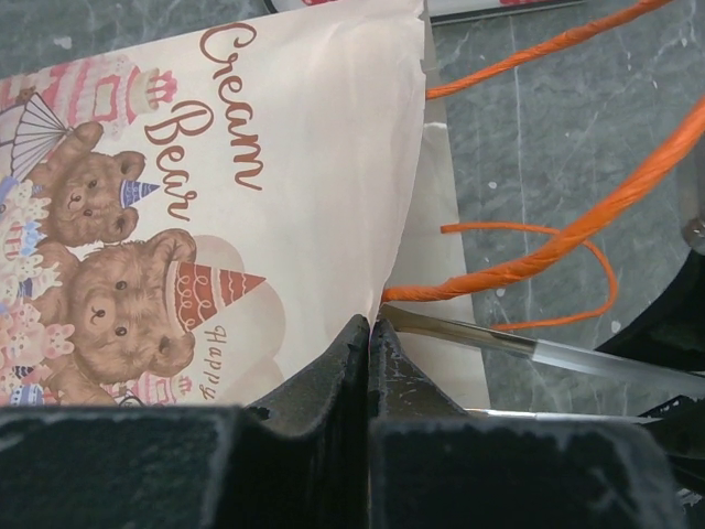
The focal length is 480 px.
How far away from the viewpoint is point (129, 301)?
0.212m

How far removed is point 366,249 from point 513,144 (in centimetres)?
30.3

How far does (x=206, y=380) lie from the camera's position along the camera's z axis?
7.74 inches

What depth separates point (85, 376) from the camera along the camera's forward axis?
8.42 inches

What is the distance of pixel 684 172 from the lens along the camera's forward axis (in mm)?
137

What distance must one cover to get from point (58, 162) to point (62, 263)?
0.052 m

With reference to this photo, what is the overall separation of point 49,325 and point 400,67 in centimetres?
19.2

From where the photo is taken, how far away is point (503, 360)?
0.368m

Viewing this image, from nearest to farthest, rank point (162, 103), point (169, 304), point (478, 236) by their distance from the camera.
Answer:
point (169, 304) → point (162, 103) → point (478, 236)

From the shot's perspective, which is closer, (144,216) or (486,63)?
(144,216)

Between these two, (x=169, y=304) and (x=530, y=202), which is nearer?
(x=169, y=304)

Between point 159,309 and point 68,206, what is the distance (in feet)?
0.246

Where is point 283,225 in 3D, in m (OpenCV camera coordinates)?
(-0.027, -0.016, 0.196)

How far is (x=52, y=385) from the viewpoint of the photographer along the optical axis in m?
0.218

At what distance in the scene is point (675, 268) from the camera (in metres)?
0.408

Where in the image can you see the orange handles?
(630, 182)

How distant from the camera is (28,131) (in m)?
0.254

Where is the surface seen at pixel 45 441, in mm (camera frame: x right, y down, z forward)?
(-21, 12, 34)
